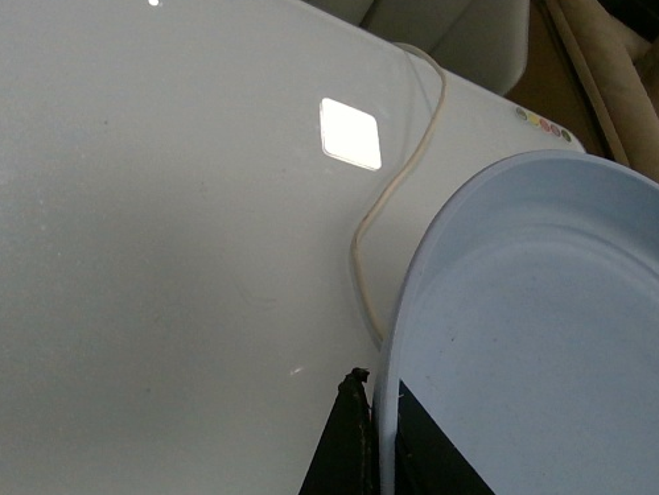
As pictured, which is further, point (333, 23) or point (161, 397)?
point (333, 23)

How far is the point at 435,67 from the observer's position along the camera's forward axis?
72.9cm

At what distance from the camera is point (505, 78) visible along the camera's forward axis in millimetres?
840

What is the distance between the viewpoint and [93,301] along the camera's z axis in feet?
1.114

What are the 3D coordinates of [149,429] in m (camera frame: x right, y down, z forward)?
(-0.113, 0.115, 0.324)

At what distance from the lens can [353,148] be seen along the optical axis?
55.9cm

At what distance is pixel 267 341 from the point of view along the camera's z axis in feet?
1.309

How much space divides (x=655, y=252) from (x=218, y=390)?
27.7 cm

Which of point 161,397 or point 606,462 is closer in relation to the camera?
point 606,462

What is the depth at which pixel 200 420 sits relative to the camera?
1.128ft

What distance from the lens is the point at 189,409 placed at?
0.343 metres

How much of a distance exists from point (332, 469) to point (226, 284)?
341 mm

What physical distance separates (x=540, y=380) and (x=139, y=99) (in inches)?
15.78

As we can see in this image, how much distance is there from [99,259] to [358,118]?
33.6cm

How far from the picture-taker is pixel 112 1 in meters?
0.474

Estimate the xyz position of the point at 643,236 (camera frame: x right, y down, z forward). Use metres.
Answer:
(0.105, -0.003, 0.178)

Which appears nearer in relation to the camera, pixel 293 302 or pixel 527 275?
pixel 527 275
